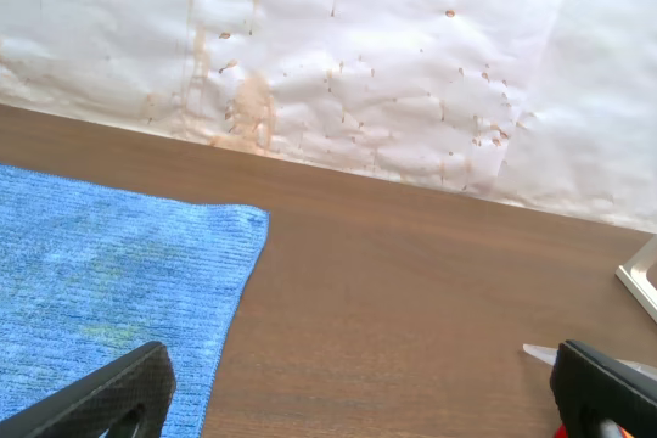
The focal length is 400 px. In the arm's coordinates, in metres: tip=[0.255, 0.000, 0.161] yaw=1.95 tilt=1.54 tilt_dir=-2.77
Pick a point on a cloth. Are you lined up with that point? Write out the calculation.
Cloth: at (113, 268)
Spot straight below the gripper: below the picture
Offset right in the picture ≈ -0.185 m
Offset up in the picture ≈ 0.193 m
Picture right, in the arm's axes = (cos(yaw), sin(yaw)) = (cos(1.95), sin(1.95)) = (-0.370, 0.929)
Picture up, in the arm's axes = (-sin(yaw), cos(yaw)) = (-0.929, -0.370)
Move = offset right × picture right + offset up × picture up = -0.185 × (-0.370, 0.929) + 0.193 × (-0.929, -0.370) = (-0.111, -0.243) m
Goal = tip + move = (0.255, 0.000) + (-0.111, -0.243) = (0.144, -0.243) m
Distance to move = √((-0.111)² + (-0.243)²) = 0.267 m
Lined up (within 0.02 m)? 0.267 ≥ 0.02, so no
